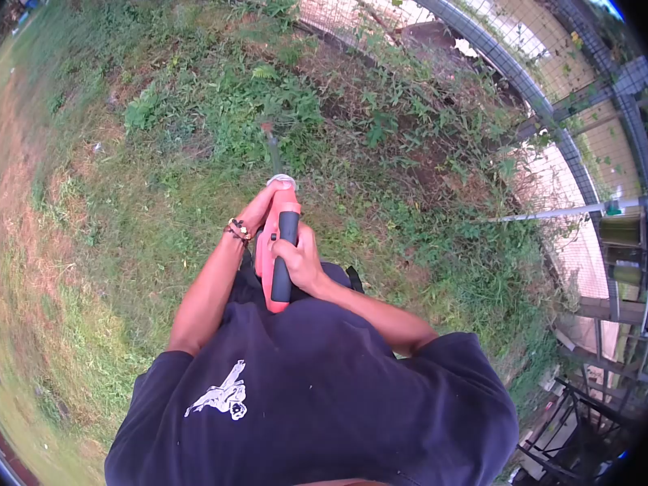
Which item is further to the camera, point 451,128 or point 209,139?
point 209,139

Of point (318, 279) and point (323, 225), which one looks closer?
point (318, 279)

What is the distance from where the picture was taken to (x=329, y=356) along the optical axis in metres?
0.241

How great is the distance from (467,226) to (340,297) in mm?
1062

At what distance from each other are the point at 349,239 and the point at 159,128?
1.305m

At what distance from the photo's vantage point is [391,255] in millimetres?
1366

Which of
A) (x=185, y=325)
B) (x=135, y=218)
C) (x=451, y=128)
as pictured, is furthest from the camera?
(x=135, y=218)

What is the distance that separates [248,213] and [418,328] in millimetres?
347

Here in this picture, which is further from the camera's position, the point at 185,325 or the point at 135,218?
the point at 135,218

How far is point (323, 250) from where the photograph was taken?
1.352 meters

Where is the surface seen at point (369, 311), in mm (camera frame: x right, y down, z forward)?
(72, 107, 375)

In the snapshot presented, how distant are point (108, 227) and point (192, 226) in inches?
25.95

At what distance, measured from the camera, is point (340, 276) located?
0.585 m

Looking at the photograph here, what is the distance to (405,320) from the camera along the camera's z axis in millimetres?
378

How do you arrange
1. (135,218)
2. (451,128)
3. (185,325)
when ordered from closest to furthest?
(185,325) → (451,128) → (135,218)

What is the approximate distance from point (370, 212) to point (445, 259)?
0.557m

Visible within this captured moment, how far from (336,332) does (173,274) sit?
4.154 ft

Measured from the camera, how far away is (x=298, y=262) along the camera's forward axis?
32.9 centimetres

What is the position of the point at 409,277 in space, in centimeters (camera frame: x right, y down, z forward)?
(51.0, 20.4, 141.3)

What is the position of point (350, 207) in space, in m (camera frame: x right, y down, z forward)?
(0.148, -0.192, 1.353)

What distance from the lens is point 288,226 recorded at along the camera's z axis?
13.94 inches

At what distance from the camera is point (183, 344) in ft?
0.992

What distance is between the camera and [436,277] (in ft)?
4.549
